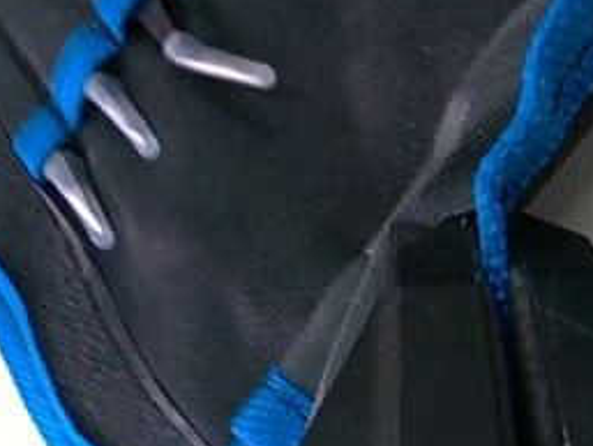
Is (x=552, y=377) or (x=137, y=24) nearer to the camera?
(x=552, y=377)

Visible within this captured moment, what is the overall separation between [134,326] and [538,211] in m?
0.07

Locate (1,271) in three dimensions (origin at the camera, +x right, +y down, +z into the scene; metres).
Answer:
(-0.052, 0.008, 0.169)

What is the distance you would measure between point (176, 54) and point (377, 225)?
0.05 meters

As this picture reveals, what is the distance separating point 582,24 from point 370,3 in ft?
0.12

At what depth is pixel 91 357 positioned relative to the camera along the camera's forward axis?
147 mm

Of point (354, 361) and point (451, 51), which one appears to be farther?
point (451, 51)

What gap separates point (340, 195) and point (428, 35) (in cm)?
2.2

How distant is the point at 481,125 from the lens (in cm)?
9.4

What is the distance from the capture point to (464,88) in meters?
0.10

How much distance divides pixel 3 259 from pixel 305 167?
0.248 ft

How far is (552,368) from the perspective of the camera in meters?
0.07

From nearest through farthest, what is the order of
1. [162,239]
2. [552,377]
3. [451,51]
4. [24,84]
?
[552,377], [451,51], [162,239], [24,84]

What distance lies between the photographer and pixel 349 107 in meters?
0.11

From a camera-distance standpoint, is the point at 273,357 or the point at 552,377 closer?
the point at 552,377

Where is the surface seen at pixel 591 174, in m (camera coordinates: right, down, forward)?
(0.031, -0.005, 0.093)

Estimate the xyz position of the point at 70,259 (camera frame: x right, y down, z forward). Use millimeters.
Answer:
(-38, 6, 158)

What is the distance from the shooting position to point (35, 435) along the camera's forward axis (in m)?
0.15

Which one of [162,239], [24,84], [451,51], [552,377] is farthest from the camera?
[24,84]

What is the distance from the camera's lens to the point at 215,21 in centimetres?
14.3

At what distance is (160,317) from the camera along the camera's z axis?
5.34 inches

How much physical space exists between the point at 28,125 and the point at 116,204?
35mm

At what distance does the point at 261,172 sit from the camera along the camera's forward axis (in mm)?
127
